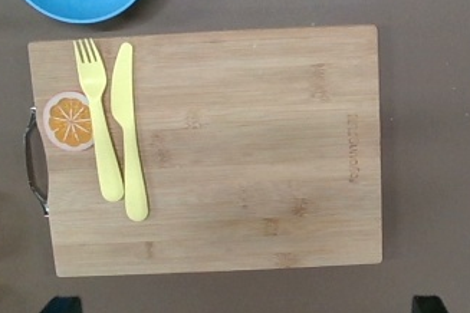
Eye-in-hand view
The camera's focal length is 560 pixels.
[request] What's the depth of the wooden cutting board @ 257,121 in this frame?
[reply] Approximately 53.3 cm.
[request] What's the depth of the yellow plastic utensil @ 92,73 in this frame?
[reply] Approximately 52.1 cm.
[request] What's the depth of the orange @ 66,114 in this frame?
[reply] Approximately 52.9 cm.
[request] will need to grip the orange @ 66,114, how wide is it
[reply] Around 4.5 cm across.
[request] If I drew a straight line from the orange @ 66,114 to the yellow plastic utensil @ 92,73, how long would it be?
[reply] roughly 4.8 cm
